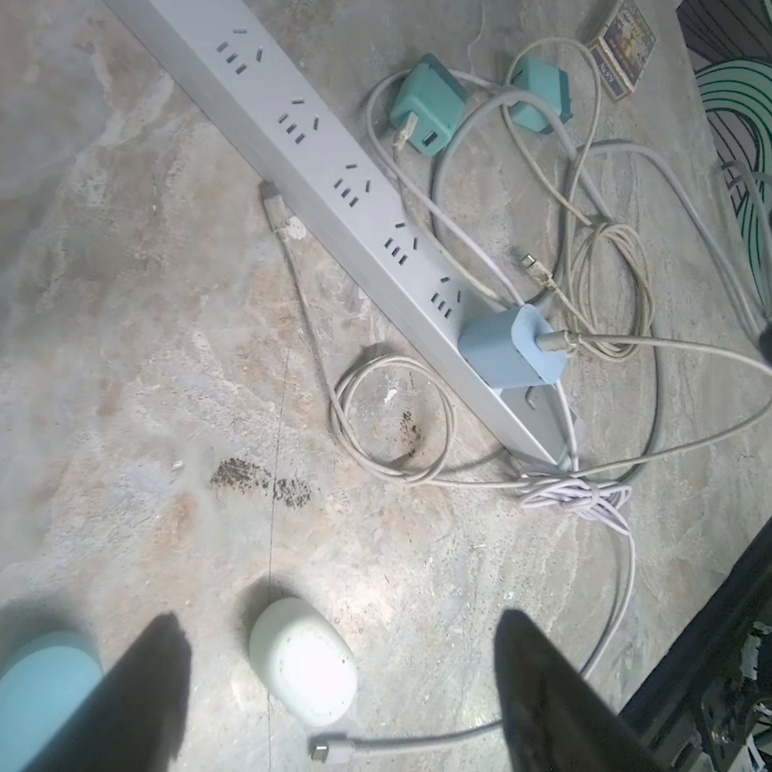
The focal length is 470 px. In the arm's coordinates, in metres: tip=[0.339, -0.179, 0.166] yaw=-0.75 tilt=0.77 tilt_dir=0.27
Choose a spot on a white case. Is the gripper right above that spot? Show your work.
White case: at (302, 659)
Going straight down, the gripper lands at: (194, 518)
Gap right in the picture ~ 0.049 m
Gap up in the picture ~ -0.063 m
Picture right, in the arm's axes = (cos(yaw), sin(yaw)) = (cos(-0.75), sin(-0.75)) = (0.732, -0.682)
Picture up, in the arm's axes = (-sin(yaw), cos(yaw)) = (0.682, 0.732)
Move = gap right * picture right + gap up * picture up = 0.049 * (0.732, -0.682) + (-0.063) * (0.682, 0.732) = (-0.007, -0.080) m
New position = tip + move = (0.339, -0.179) + (-0.007, -0.080) = (0.332, -0.259) m
Distance to move = sqrt((-0.007)**2 + (-0.080)**2) = 0.080 m
Lined up (within 0.02 m)? 0.080 >= 0.02, so no
